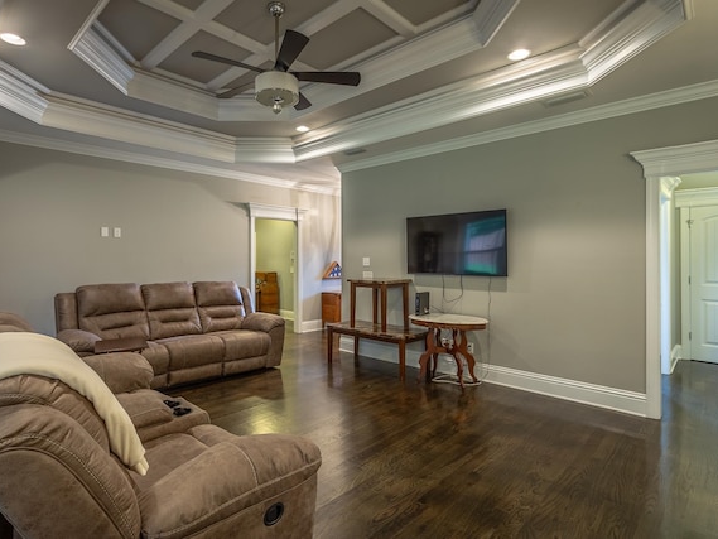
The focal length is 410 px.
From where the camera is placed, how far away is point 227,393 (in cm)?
410

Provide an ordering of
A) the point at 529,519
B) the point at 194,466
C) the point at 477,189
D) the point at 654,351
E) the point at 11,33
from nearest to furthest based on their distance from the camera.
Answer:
the point at 194,466 → the point at 529,519 → the point at 11,33 → the point at 654,351 → the point at 477,189

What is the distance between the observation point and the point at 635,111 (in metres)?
3.51

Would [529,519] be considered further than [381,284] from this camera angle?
No

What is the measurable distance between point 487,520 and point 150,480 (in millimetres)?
1612

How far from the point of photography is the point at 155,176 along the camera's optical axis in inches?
214

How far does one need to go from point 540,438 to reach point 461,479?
910mm

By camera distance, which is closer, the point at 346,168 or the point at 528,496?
the point at 528,496

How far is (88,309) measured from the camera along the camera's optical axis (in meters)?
4.30

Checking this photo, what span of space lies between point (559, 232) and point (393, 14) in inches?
95.0

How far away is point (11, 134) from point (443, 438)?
5.17 metres

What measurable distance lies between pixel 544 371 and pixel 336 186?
466 cm

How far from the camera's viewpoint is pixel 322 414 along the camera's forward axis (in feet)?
11.5

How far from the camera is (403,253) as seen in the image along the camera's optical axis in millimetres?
5205

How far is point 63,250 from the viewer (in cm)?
468

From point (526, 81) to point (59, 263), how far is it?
5.16m

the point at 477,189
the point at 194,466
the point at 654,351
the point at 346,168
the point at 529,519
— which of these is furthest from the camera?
the point at 346,168

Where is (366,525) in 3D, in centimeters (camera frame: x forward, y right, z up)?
(205, 4, -127)

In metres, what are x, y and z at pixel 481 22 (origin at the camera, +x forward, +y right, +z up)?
(2.93, 0.86, 1.74)

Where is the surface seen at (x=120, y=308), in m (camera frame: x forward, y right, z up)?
(4.52, -2.63, -0.43)

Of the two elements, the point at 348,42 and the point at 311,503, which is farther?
the point at 348,42

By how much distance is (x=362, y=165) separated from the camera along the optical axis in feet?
18.2

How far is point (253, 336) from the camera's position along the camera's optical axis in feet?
15.6
